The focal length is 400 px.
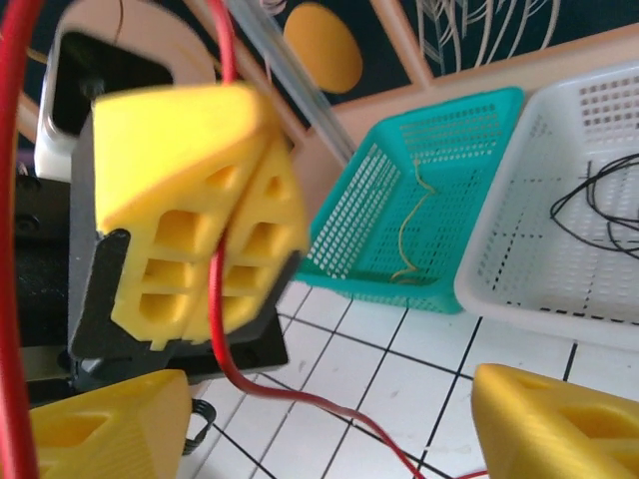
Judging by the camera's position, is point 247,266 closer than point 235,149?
No

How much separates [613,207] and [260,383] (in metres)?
0.525

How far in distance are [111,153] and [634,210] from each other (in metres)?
0.531

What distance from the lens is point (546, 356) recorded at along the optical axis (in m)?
0.393

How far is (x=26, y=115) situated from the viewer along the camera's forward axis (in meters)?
0.552

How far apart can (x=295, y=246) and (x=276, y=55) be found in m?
0.789

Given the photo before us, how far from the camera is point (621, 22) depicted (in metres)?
0.477

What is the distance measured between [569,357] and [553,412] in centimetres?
38.4

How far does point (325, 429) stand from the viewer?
485 mm

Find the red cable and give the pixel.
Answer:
(216, 299)

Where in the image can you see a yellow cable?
[401, 233]

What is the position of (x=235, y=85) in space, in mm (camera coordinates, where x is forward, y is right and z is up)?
(82, -18, 33)

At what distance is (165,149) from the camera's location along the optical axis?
76 millimetres

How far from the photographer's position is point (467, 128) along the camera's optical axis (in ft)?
2.013

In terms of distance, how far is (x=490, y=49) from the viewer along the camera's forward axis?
0.584 meters

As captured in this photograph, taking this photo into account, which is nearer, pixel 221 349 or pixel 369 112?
pixel 221 349

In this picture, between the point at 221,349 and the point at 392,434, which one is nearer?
the point at 221,349

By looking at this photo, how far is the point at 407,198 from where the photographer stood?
68.1 centimetres

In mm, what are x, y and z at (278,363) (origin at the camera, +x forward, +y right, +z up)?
(142, -15, -43)
